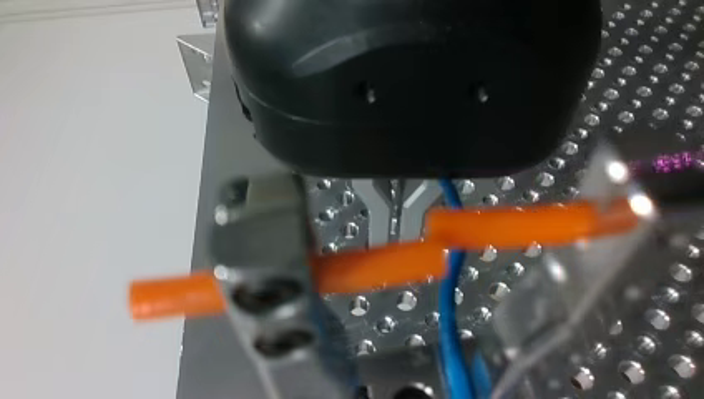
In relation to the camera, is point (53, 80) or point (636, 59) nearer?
point (636, 59)

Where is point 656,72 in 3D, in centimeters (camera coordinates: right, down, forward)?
(18.0, -8.6, 30.5)

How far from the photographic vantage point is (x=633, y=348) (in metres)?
0.198

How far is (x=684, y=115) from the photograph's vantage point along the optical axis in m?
0.282

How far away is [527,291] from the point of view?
0.215 m

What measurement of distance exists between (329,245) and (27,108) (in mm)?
267

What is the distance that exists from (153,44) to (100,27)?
5.5 cm

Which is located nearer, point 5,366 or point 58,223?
point 5,366

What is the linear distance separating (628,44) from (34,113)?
40.2 centimetres

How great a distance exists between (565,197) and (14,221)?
0.306 meters

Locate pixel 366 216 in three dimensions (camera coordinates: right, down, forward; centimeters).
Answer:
(0.4, 0.1, 24.0)

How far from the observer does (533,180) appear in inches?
9.97

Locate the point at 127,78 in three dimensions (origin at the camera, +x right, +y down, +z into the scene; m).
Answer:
(-0.172, -0.102, 0.378)

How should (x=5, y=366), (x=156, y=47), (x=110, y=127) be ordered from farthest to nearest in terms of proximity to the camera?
(x=156, y=47), (x=110, y=127), (x=5, y=366)

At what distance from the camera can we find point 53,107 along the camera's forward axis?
1.174 ft

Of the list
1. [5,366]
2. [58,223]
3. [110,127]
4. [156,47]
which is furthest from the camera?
[156,47]

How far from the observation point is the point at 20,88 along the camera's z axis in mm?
368

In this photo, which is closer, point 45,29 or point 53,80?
point 53,80

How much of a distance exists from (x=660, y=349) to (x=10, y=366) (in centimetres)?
29.3

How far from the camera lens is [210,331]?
205 millimetres

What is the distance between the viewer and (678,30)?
333 mm

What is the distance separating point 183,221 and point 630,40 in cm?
30.3

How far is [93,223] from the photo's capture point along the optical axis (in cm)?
29.8
